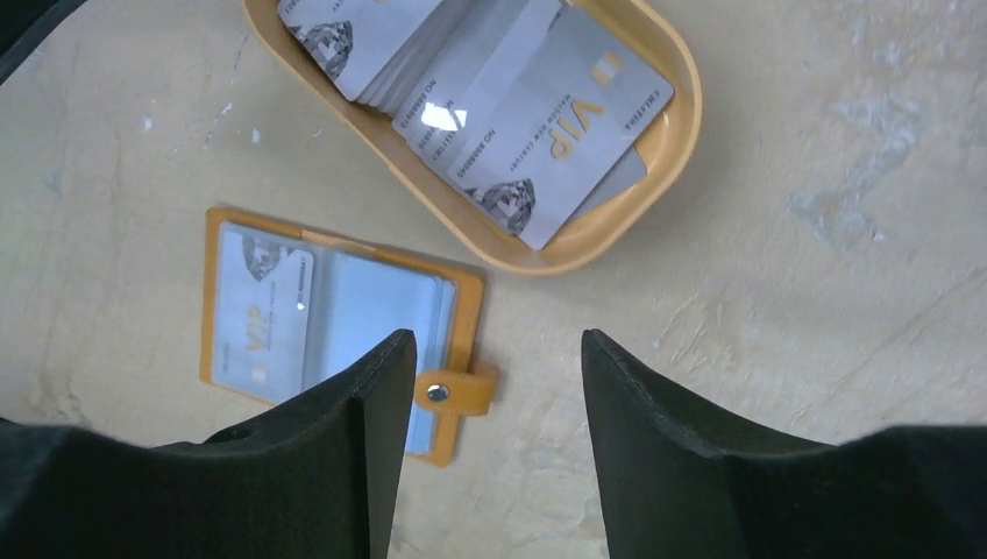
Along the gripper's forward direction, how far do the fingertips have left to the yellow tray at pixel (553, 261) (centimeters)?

6 cm from the fingertips.

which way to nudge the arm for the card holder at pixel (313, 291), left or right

The card holder at pixel (313, 291)? left.

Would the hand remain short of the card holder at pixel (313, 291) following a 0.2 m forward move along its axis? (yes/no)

No.

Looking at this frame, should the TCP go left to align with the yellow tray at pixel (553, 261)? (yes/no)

No.

